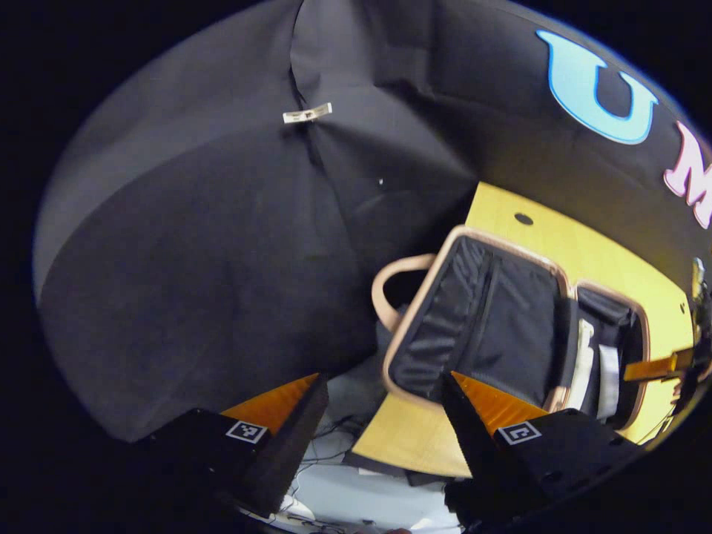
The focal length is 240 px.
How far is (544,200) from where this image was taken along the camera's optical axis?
474 mm

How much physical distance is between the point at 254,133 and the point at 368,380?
1043mm

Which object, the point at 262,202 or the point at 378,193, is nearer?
the point at 262,202

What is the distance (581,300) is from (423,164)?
49.8 centimetres

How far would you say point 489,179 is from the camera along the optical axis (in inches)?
20.90

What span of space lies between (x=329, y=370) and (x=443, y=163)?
0.838m

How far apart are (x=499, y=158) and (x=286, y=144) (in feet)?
1.592

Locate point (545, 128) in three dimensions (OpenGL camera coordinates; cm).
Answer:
(39.0, 35.4, -30.6)

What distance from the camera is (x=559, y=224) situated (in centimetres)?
48.7

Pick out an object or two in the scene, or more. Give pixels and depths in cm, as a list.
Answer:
- suitcase [491,319]: 30.3 cm
- yellow table [579,244]: 44.5 cm

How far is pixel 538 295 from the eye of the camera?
317mm

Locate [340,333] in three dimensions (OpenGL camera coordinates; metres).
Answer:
(-0.052, -0.233, -0.722)

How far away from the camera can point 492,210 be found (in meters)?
0.523

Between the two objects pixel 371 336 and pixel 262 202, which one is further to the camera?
pixel 371 336

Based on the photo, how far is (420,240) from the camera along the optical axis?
0.722m

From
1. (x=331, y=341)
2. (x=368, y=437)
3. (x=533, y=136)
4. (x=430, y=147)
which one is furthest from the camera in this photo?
(x=331, y=341)

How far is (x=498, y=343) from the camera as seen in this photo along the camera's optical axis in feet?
0.906

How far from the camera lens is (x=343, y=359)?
0.801m
